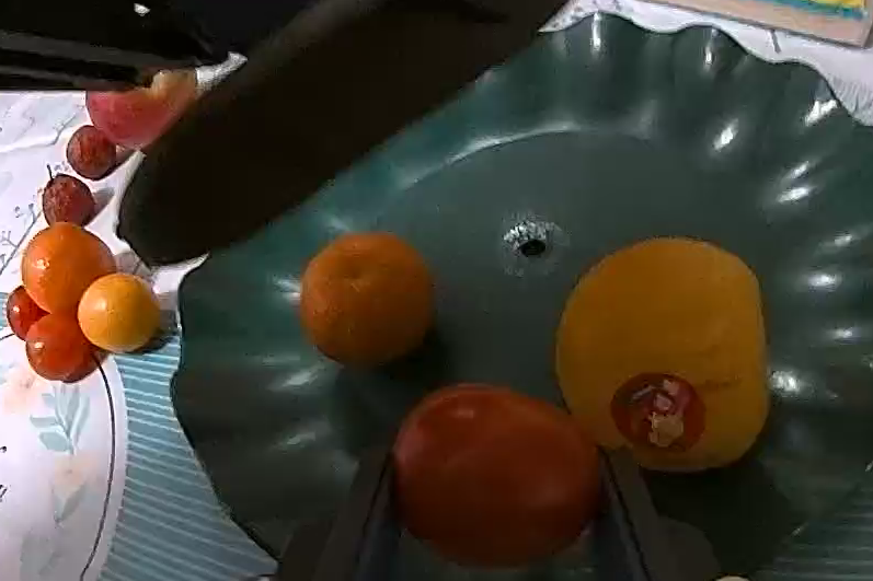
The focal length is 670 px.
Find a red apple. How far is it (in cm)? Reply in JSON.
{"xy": [137, 114], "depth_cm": 31.2}
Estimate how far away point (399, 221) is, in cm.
24.4
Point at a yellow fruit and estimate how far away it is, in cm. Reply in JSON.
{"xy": [659, 347], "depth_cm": 13.4}
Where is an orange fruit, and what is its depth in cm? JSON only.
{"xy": [368, 287], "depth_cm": 17.6}
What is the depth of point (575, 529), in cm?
11.1
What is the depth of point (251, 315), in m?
0.216
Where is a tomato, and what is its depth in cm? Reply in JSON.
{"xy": [495, 469], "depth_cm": 10.6}
